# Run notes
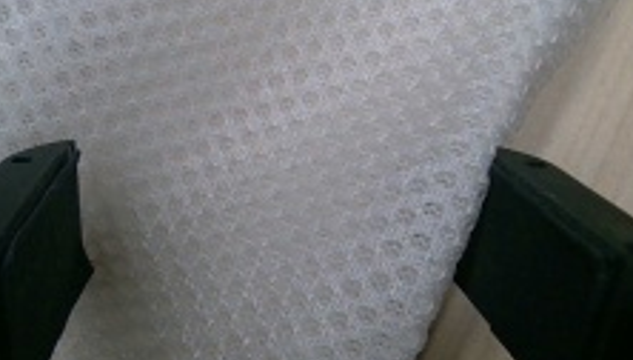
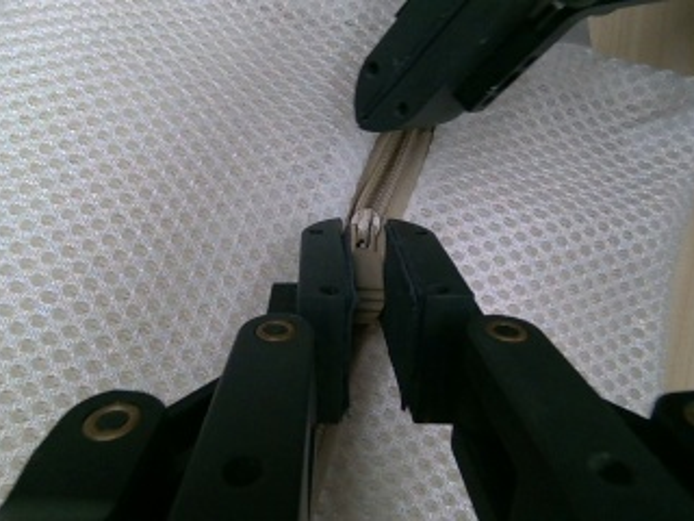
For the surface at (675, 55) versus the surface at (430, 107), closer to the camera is the surface at (430, 107).
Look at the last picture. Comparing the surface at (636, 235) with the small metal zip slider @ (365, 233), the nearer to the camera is the small metal zip slider @ (365, 233).
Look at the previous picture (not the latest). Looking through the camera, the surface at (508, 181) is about 9.2 centimetres away.
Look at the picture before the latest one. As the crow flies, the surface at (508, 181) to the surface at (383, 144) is 1.9 centimetres.
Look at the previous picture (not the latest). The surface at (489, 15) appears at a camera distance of 10.0 centimetres.
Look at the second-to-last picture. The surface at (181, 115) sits 10.0 centimetres from the camera.
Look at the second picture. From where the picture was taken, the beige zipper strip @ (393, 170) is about 12.5 centimetres away.
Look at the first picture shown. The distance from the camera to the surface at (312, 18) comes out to 10.2 centimetres.
